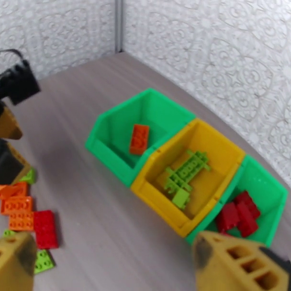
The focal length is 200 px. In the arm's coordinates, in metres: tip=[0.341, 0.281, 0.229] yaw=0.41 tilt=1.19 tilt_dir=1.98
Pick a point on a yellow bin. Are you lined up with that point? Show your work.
Yellow bin: pixel (215, 143)
Where the gripper would land if it went straight down: (119, 274)
Offset right in the image ≈ 0.182 m
Offset up in the image ≈ 0.208 m
Image right, in the arm's axes = (cos(yaw), sin(yaw)) = (cos(0.41), sin(0.41)) = (0.917, 0.399)
Image up, in the arm's axes = (-sin(yaw), cos(yaw)) = (-0.399, 0.917)
Move = offset right × image right + offset up × image up = 0.182 × (0.917, 0.399) + 0.208 × (-0.399, 0.917) = (0.084, 0.263) m
New position = tip + move = (0.341, 0.281) + (0.084, 0.263) = (0.425, 0.544) m
Distance to move = √(0.084² + 0.263²) = 0.276 m
Lined up (within 0.02 m)? 0.276 ≥ 0.02, so no
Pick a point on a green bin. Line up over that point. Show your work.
Green bin: pixel (269, 188)
Where the gripper would land if it went straight down: (119, 274)
Offset right in the image ≈ 0.277 m
Offset up in the image ≈ 0.099 m
Image right, in the arm's axes = (cos(yaw), sin(yaw)) = (cos(0.41), sin(0.41)) = (0.917, 0.399)
Image up, in the arm's axes = (-sin(yaw), cos(yaw)) = (-0.399, 0.917)
Move = offset right × image right + offset up × image up = 0.277 × (0.917, 0.399) + 0.099 × (-0.399, 0.917) = (0.215, 0.201) m
New position = tip + move = (0.341, 0.281) + (0.215, 0.201) = (0.556, 0.482) m
Distance to move = √(0.215² + 0.201²) = 0.294 m
Lined up already (within 0.02 m)? 0.294 ≥ 0.02, so no
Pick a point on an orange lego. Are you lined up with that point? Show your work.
Orange lego: pixel (138, 138)
Where the gripper would land if it went straight down: (119, 274)
Offset right in the image ≈ 0.041 m
Offset up in the image ≈ 0.249 m
Image right, in the arm's axes = (cos(yaw), sin(yaw)) = (cos(0.41), sin(0.41)) = (0.917, 0.399)
Image up, in the arm's axes = (-sin(yaw), cos(yaw)) = (-0.399, 0.917)
Move = offset right × image right + offset up × image up = 0.041 × (0.917, 0.399) + 0.249 × (-0.399, 0.917) = (-0.062, 0.245) m
New position = tip + move = (0.341, 0.281) + (-0.062, 0.245) = (0.279, 0.526) m
Distance to move = √((-0.062)² + 0.245²) = 0.253 m
Lined up (within 0.02 m)? 0.253 ≥ 0.02, so no
